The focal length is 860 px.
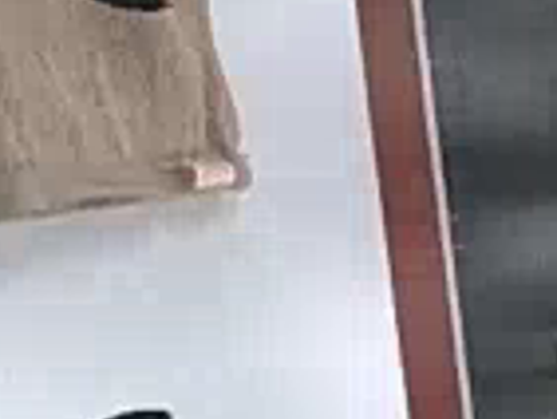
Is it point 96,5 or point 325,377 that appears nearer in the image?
point 96,5

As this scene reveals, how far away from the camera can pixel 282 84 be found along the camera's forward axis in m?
0.518

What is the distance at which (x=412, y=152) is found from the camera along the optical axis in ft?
9.963

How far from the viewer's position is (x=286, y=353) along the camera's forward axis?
493 mm

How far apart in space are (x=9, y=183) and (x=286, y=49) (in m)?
0.255

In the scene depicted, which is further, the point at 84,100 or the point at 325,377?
the point at 325,377

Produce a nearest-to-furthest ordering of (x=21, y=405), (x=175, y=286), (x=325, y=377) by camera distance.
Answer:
(x=21, y=405), (x=175, y=286), (x=325, y=377)

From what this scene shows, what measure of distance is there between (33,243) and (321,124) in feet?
0.797

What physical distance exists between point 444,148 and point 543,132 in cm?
179.6

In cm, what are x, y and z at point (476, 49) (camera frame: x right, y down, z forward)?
(90.4, -74.3, 388.2)

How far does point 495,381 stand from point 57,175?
3445 mm

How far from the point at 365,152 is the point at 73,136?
0.296m

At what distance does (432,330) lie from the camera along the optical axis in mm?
3035

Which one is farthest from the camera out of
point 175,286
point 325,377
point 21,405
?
point 325,377

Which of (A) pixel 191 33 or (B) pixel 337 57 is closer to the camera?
(A) pixel 191 33

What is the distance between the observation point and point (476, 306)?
3.463 meters

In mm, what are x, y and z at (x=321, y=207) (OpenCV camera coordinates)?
(28, -1, 543)

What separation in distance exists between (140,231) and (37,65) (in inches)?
3.69

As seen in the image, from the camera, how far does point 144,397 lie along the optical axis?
1.284 ft

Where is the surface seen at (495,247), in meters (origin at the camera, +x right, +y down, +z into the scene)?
(0.970, 0.170, 3.772)

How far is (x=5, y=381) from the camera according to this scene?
33.1 centimetres

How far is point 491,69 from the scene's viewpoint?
13.328 feet

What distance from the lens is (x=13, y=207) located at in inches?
12.18
